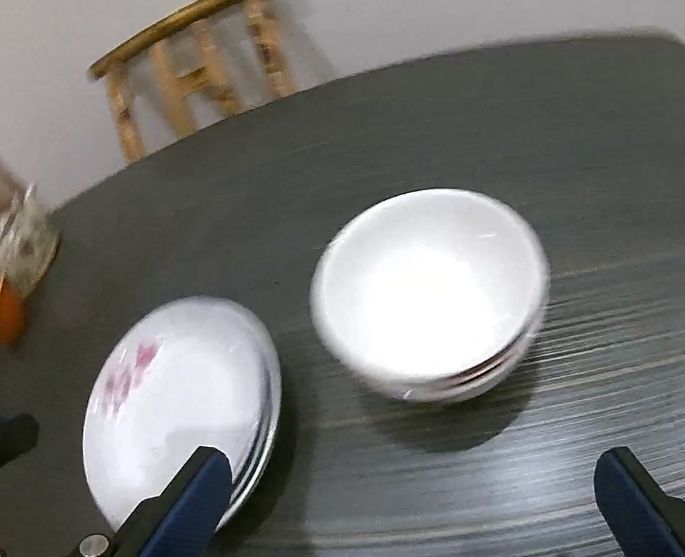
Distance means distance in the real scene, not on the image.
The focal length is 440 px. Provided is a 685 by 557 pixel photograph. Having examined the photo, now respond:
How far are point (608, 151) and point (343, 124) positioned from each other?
285mm

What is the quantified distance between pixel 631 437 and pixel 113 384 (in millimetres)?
375

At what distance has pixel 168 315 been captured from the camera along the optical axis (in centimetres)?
33.5

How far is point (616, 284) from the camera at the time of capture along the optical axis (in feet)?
0.816

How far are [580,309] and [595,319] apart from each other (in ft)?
0.039

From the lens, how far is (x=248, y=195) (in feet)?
1.501

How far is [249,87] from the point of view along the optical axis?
2.590 feet

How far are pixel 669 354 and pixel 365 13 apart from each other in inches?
27.23

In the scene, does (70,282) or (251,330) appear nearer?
(251,330)

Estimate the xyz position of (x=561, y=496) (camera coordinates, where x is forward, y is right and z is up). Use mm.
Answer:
(189, 112, -114)

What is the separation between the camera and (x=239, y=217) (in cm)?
43.9

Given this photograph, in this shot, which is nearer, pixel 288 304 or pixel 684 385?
pixel 684 385

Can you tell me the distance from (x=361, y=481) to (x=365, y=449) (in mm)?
20

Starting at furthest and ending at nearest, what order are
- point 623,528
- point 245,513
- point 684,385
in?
1. point 245,513
2. point 684,385
3. point 623,528

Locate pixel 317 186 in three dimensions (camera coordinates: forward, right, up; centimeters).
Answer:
(42.1, -2.6, 8.9)

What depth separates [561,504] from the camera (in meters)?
0.186

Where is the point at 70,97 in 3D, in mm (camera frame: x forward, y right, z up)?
(784, -617, 410)

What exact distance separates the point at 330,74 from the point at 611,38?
49.1 cm

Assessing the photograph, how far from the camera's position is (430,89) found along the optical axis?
471 millimetres

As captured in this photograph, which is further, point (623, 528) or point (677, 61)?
point (677, 61)

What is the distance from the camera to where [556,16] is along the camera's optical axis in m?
0.600

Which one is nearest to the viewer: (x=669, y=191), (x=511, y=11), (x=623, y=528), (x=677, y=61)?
(x=623, y=528)

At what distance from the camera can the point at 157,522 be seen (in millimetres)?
75
